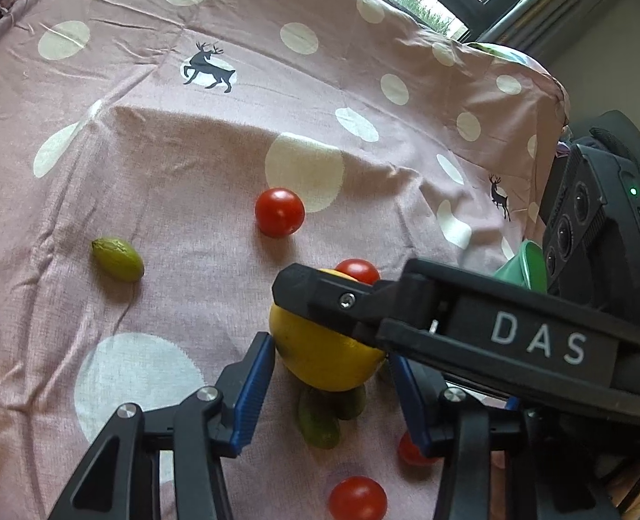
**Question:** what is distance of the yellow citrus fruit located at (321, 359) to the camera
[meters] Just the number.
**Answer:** 0.107

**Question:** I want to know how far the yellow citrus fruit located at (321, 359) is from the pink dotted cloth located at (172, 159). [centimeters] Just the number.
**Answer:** 15.0

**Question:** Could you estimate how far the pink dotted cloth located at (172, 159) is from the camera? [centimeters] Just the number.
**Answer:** 15.8

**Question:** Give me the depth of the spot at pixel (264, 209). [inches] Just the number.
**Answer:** 6.7

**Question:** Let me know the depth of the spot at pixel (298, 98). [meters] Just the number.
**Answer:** 0.307

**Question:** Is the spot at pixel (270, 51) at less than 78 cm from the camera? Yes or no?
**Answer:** yes

